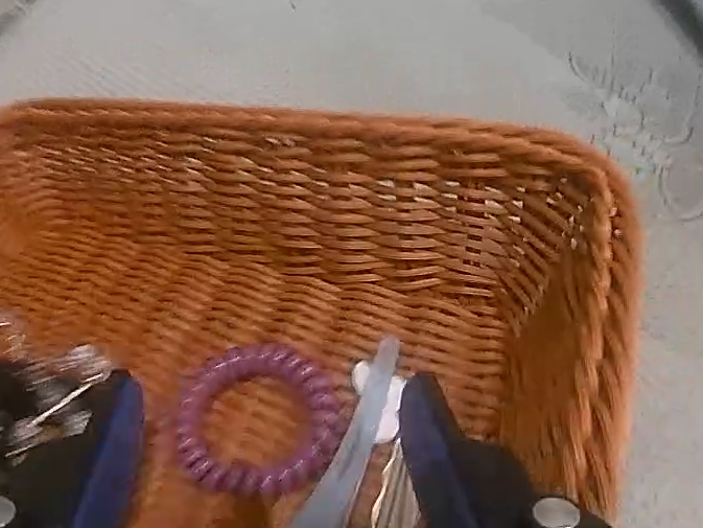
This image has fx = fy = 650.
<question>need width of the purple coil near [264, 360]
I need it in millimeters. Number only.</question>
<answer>52</answer>
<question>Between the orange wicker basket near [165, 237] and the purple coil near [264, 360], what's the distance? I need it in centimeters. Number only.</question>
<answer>9.5</answer>
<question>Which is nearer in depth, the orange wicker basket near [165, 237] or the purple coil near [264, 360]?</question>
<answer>purple coil</answer>
